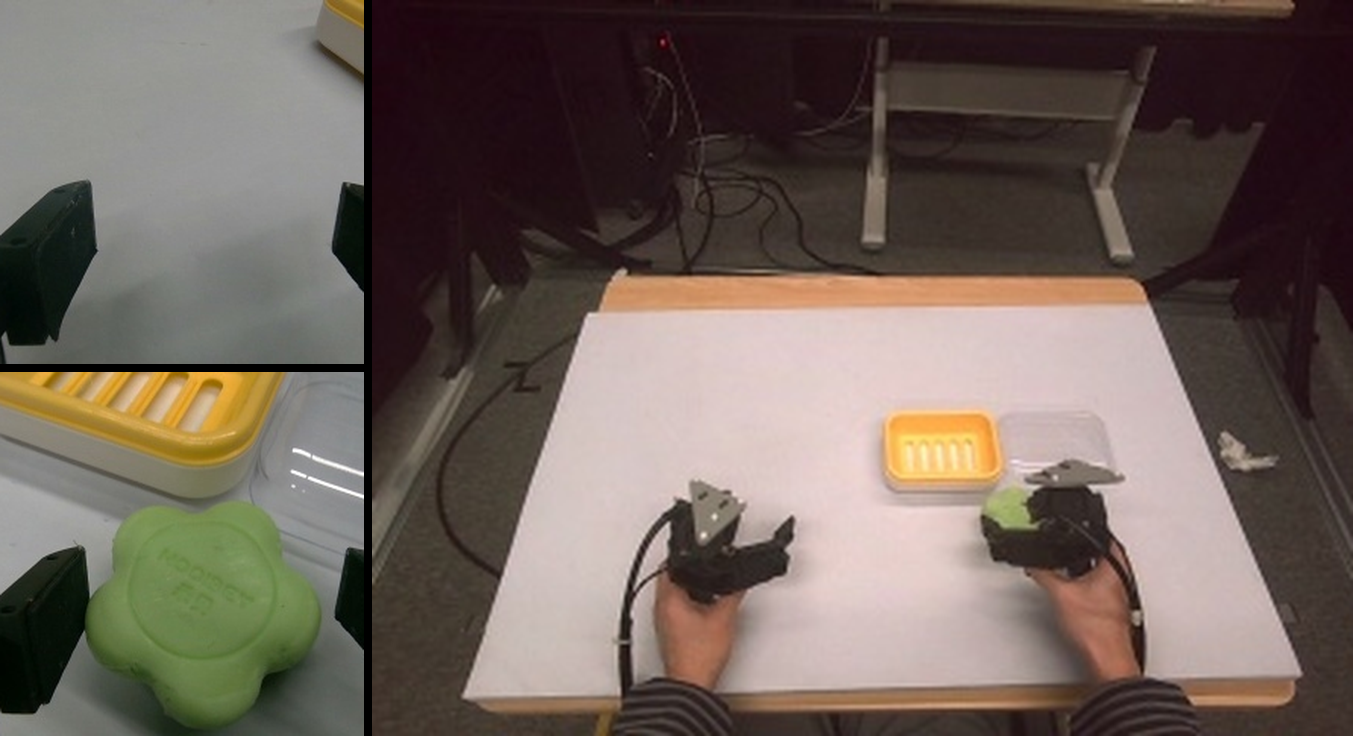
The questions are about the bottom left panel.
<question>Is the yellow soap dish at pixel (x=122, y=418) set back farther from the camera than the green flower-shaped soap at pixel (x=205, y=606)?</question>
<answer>Yes.</answer>
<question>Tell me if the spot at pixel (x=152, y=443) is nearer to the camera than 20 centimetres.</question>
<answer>Yes.</answer>
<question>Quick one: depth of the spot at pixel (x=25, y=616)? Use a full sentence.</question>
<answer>Seen from the camera, the spot at pixel (x=25, y=616) lies at a depth of 6.4 centimetres.</answer>
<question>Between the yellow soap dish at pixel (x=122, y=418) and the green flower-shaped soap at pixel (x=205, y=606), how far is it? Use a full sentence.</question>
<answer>The vector from the green flower-shaped soap at pixel (x=205, y=606) to the yellow soap dish at pixel (x=122, y=418) has a length of 6.9 centimetres.</answer>
